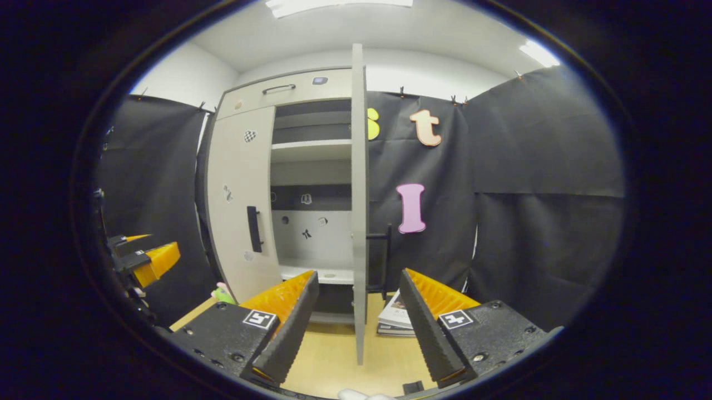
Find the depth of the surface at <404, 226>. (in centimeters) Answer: Roughly 99 cm
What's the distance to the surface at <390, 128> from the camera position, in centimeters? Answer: Roughly 99 cm
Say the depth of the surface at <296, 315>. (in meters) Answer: Roughly 0.08 m
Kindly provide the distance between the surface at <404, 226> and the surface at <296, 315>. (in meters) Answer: Roughly 0.96 m
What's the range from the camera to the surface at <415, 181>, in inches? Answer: Roughly 39 in
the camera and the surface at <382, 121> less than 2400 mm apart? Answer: Yes
